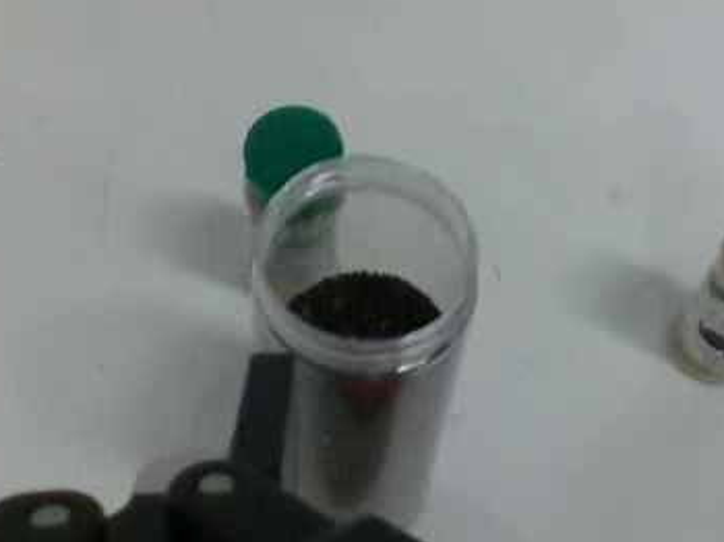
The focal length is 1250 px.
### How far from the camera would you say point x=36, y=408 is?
50.4 centimeters, roughly.

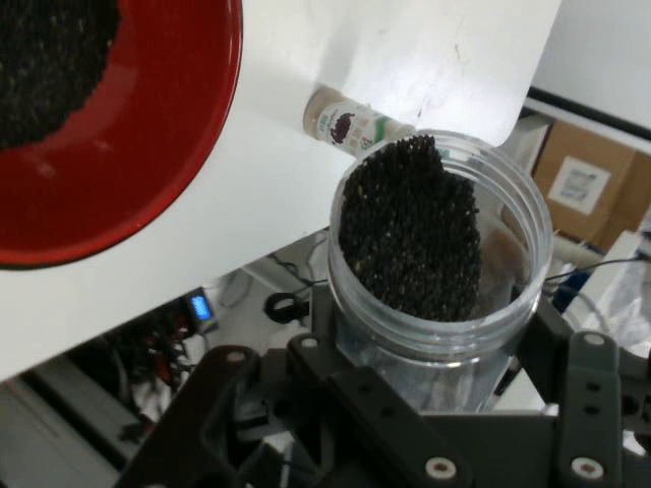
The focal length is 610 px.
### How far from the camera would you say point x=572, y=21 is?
93.3 centimeters, roughly.

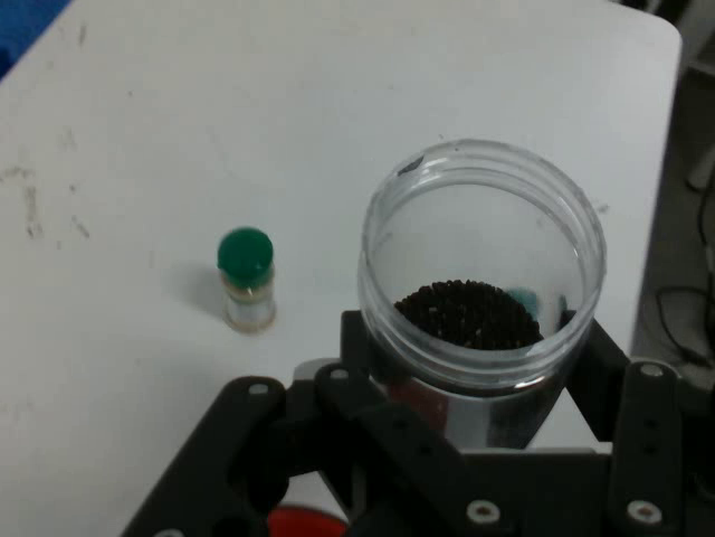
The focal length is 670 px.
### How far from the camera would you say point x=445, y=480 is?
10.2 centimeters, roughly.

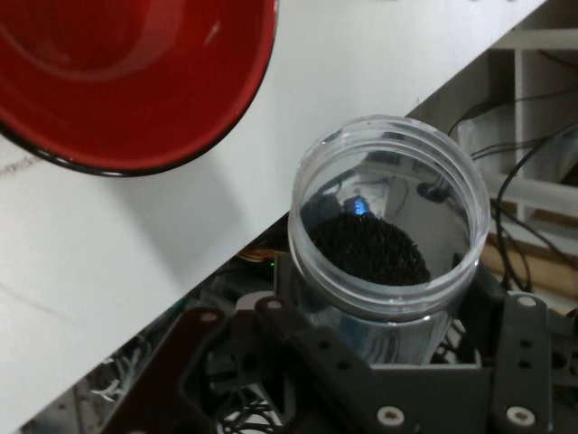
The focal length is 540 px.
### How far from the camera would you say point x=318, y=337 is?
12.1 centimeters, roughly.

